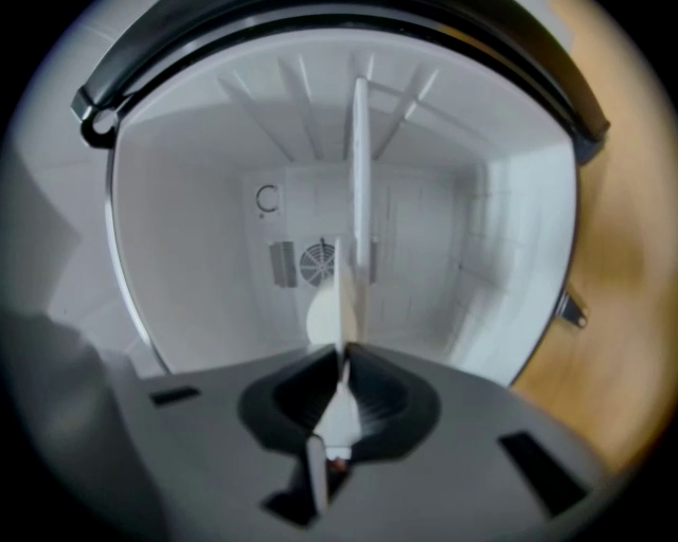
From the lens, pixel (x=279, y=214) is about 24.9 centimeters away.
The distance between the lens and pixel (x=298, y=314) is 30.9 centimeters.
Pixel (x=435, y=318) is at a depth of 31.2 centimeters.
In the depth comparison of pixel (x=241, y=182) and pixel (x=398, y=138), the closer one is pixel (x=398, y=138).
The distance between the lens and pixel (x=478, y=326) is 19.7 centimeters.
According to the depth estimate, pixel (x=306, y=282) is 28.6 centimeters from the camera.
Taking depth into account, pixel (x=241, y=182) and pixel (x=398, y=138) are 24.3 centimeters apart.
